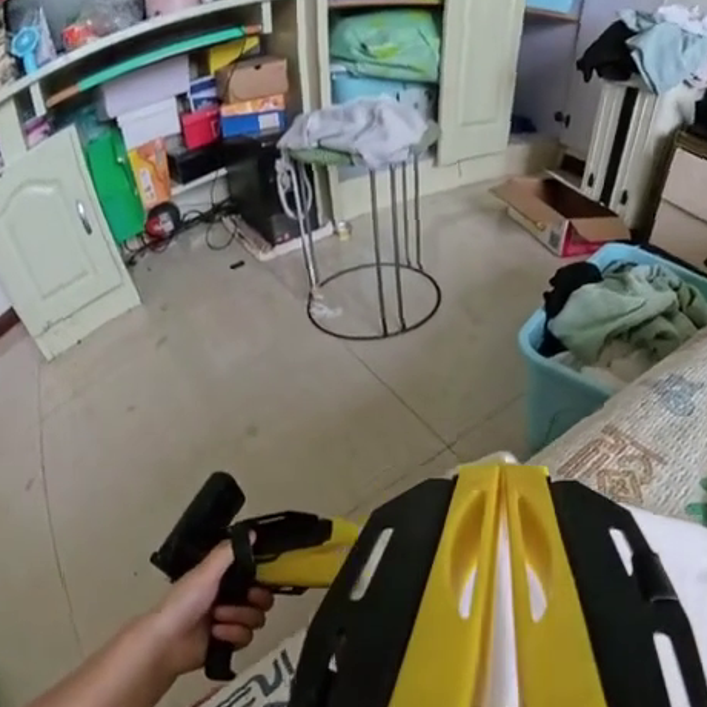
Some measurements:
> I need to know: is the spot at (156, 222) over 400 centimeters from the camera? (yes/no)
No
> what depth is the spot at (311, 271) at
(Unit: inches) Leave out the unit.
52.9
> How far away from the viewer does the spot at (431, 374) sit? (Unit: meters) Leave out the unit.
1.042
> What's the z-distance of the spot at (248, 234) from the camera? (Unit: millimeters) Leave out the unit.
1749
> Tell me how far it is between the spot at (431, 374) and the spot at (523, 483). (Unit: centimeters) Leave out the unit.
95.4
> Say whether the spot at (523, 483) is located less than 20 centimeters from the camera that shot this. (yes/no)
Yes
